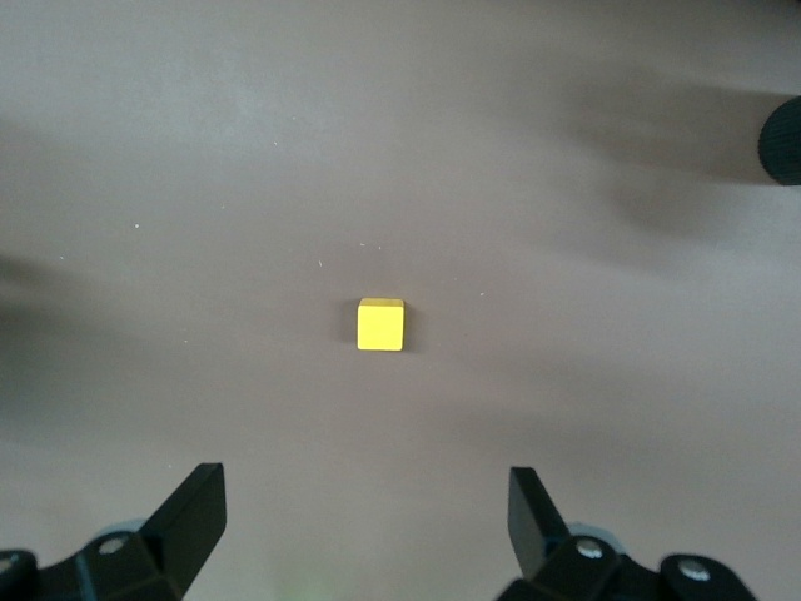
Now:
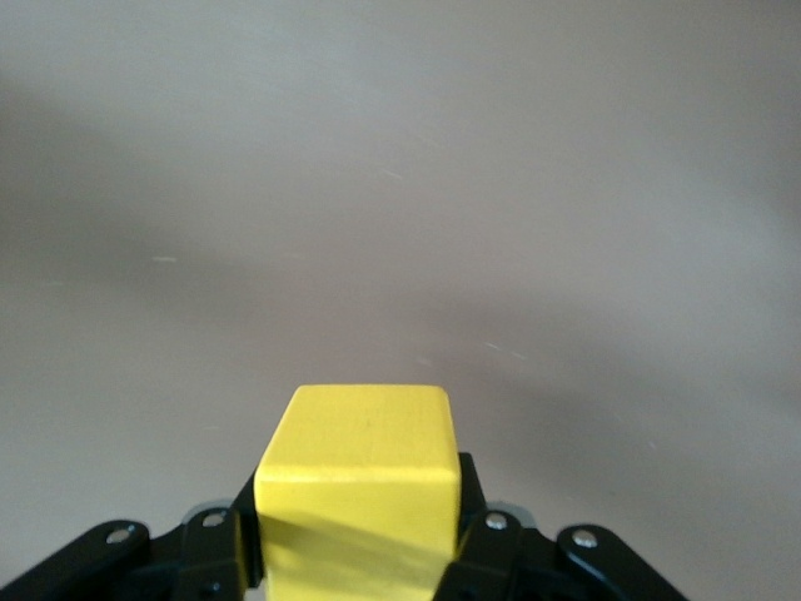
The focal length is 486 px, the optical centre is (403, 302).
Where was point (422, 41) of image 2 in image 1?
[269, 60]
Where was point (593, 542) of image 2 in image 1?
on the gripper
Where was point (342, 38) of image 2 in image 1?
[219, 66]
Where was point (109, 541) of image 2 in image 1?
on the gripper
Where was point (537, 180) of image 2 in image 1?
[359, 132]
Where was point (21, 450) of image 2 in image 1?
[47, 392]
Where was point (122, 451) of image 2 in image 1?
[119, 378]
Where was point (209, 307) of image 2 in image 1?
[165, 258]
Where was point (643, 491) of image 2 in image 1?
[482, 331]
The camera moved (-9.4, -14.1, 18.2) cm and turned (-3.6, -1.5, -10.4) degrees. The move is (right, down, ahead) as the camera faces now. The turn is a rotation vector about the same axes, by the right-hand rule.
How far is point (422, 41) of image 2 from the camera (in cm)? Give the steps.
In image 1: (269, 60)
Lens distortion: small
With the camera's turn undone = (269, 60) rotated by (3.6, 1.5, 10.4) degrees = (328, 2)
Disparity in x = 328 − 422 = -94 px
Pixels from centre = 328 − 403 = -75 px
Depth = (focal length × move right − pixels from centre × move ahead) ÷ disparity = (486 × (-9.4) − (-75) × 18.2) ÷ (-94) = (-4568.4 − (-1365)) ÷ (-94) = -3203.4 ÷ (-94) = 34.1 cm
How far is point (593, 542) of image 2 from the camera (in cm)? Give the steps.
In image 1: it moves with the camera, so can't triangulate
Depth ≈ 10.4 cm
